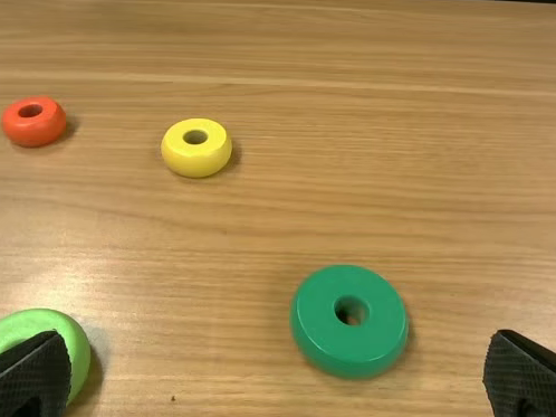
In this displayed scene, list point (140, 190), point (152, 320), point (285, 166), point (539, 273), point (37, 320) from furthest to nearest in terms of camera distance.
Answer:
point (285, 166) → point (140, 190) → point (539, 273) → point (152, 320) → point (37, 320)

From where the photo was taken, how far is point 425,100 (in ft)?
1.246

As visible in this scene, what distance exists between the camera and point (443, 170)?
1.038 ft

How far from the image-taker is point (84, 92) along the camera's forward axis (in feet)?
1.199

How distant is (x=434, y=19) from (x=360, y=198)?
1.056 ft

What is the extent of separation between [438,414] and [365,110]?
0.242 meters

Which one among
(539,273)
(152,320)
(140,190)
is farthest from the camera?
(140,190)

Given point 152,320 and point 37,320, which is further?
point 152,320

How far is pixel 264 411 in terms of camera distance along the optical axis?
0.647 feet

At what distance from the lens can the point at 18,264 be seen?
245 mm

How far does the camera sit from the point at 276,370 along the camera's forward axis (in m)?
0.210

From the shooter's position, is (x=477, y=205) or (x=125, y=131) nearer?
(x=477, y=205)

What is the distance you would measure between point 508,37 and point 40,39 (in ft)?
1.638

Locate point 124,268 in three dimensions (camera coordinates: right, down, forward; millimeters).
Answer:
(-87, 34, 246)

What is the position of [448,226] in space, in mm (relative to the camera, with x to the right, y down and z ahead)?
(109, 11, 280)

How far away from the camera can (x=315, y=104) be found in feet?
1.205

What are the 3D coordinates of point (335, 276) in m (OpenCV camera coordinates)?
(0.030, 0.035, 0.224)

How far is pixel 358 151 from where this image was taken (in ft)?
1.075

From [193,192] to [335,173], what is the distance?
100 mm

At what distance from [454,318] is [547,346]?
47 millimetres

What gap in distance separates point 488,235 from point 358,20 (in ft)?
1.037

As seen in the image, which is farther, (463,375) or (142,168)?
(142,168)

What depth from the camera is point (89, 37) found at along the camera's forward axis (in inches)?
17.06
